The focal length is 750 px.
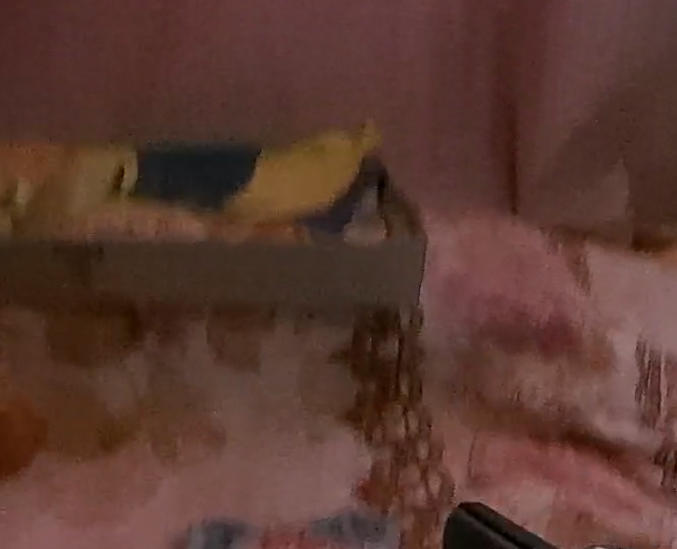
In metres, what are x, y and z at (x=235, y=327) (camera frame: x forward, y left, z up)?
(0.377, 0.052, -0.027)

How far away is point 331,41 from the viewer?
627 millimetres

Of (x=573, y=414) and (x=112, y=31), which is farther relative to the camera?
(x=112, y=31)

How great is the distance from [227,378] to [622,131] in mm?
540

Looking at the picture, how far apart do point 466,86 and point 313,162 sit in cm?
23.8

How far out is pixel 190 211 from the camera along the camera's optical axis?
49.7cm

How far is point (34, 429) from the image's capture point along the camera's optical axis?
0.326 metres

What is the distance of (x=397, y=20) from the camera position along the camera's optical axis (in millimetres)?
643

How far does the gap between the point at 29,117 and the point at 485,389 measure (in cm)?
43.6

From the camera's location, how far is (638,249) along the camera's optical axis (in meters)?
0.621

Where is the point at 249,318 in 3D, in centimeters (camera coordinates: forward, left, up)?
(37.6, 4.4, -2.2)

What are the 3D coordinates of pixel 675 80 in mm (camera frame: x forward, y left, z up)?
(738, -367, 208)

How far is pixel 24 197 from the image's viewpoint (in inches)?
13.48

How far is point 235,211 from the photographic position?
0.495m

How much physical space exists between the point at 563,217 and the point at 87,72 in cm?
45.7

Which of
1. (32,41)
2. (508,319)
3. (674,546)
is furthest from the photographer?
(32,41)

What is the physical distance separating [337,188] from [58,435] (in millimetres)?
262

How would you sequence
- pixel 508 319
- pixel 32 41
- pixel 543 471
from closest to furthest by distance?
1. pixel 543 471
2. pixel 508 319
3. pixel 32 41

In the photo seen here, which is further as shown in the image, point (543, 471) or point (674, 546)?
point (543, 471)

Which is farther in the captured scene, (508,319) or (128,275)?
(508,319)

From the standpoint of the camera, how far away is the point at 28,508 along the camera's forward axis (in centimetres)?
29.0

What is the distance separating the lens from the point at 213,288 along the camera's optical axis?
1.106 feet

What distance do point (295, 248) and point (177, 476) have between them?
0.115 metres
